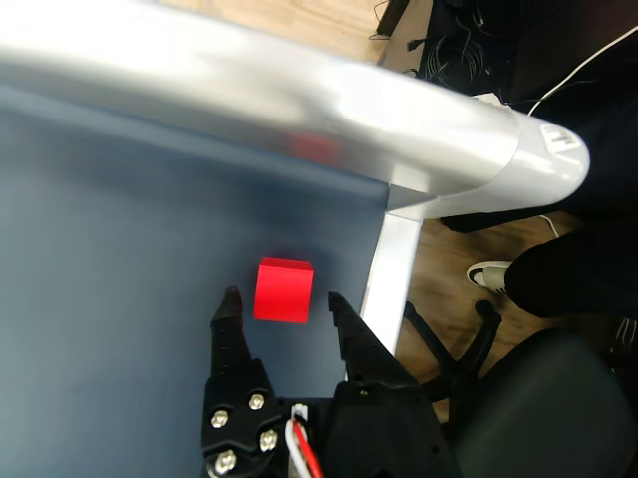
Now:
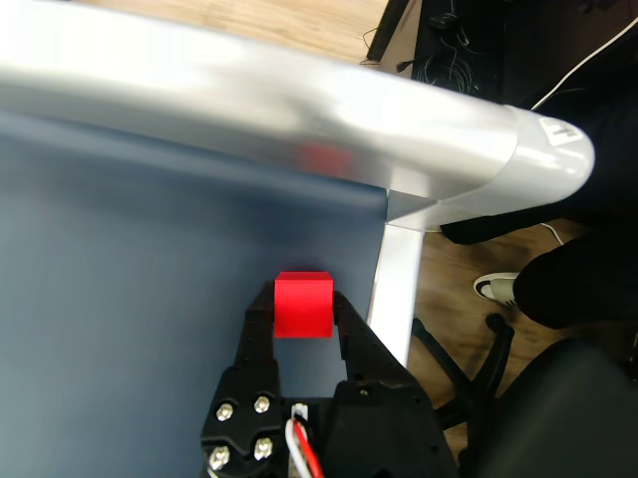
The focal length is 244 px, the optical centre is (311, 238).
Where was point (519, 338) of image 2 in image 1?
[506, 324]
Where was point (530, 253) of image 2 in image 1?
[525, 243]
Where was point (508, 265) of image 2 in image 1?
[502, 254]
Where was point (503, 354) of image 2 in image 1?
[489, 338]
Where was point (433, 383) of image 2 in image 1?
[419, 361]
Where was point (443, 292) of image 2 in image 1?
[436, 277]
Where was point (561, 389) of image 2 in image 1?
[541, 374]
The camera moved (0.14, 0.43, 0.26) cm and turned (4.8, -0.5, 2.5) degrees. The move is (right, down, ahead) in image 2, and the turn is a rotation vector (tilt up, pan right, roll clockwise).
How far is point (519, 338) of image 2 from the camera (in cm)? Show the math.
Match in image 1: (506, 324)
Lens distortion: small
Without the rotation = (506, 324) rotated by (-4.8, 0.5, -2.5) degrees = (520, 339)
Parallax in x = 520 - 519 = 1 px, too small to triangulate
Depth by eye ~ 100.3 cm
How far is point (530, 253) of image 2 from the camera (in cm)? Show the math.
Match in image 1: (525, 243)
Lens distortion: small
Without the rotation = (525, 243) rotated by (-4.8, 0.5, -2.5) degrees = (530, 254)
Parallax in y = 254 - 253 = 1 px, too small to triangulate
Depth by eye ~ 106.7 cm
